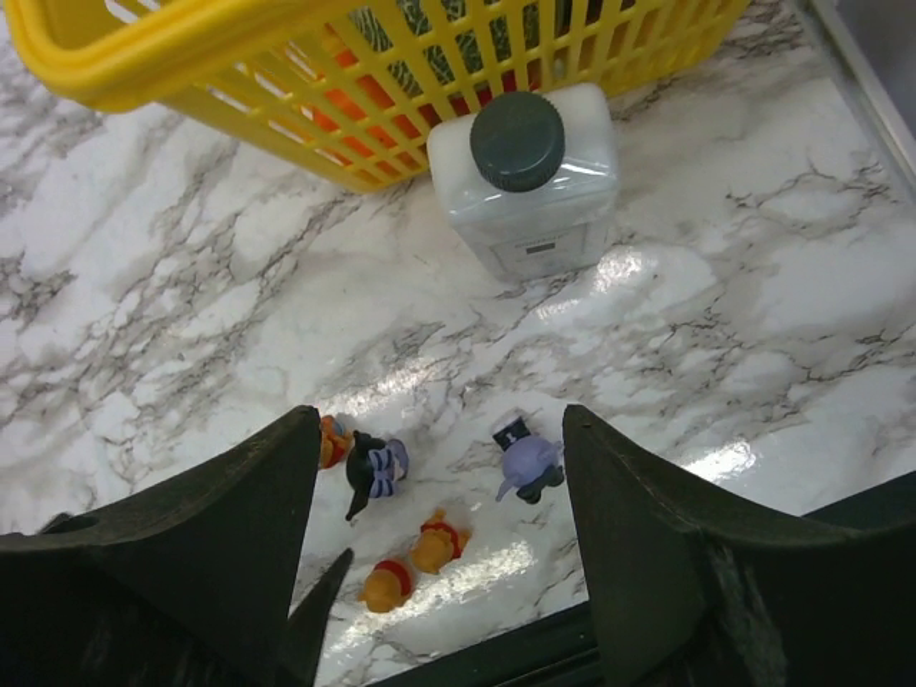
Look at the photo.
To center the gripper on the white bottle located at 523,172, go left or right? Right.
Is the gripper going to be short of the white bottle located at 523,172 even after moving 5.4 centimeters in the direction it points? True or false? True.
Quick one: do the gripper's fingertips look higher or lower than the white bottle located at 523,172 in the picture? Lower.
